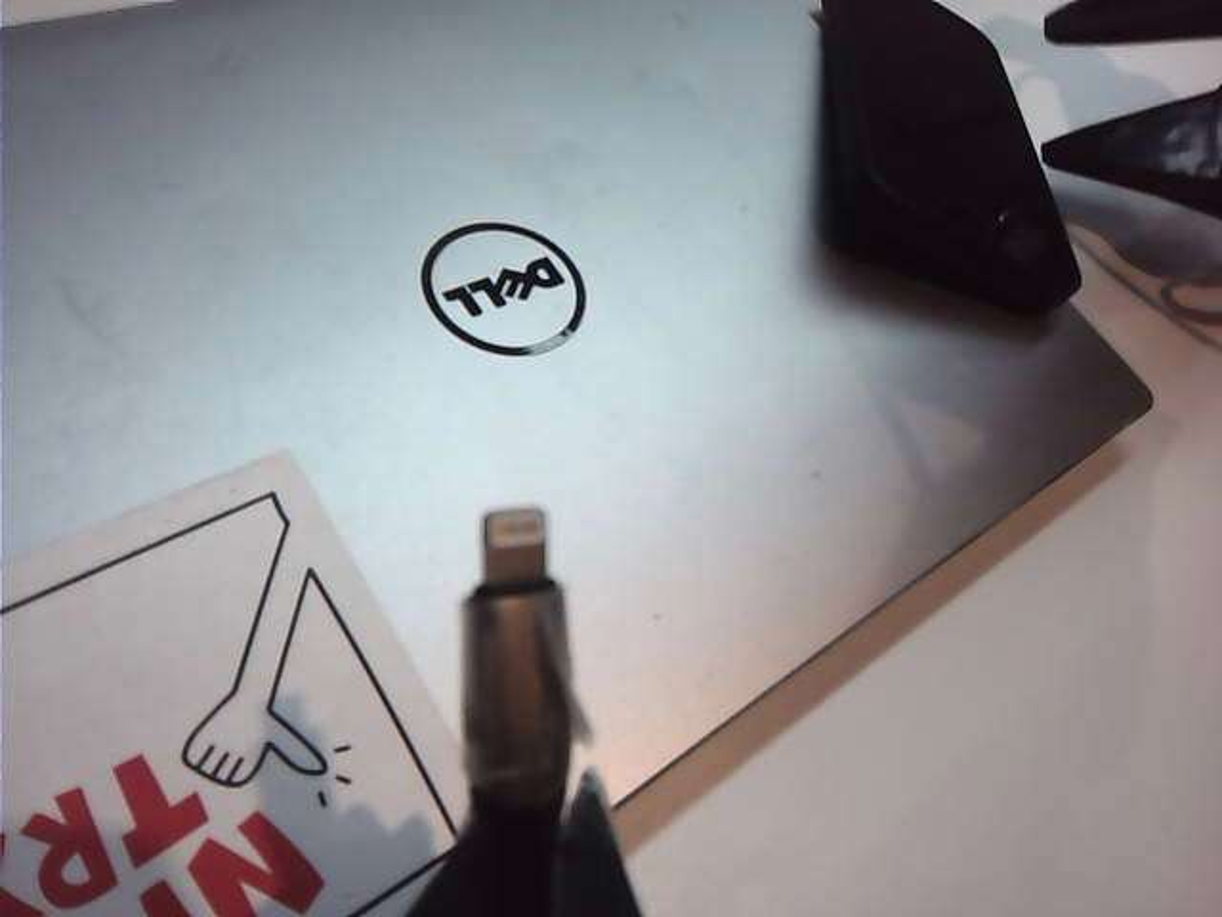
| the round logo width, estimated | 4.0 centimetres. |
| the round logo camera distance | 21.4 centimetres. |
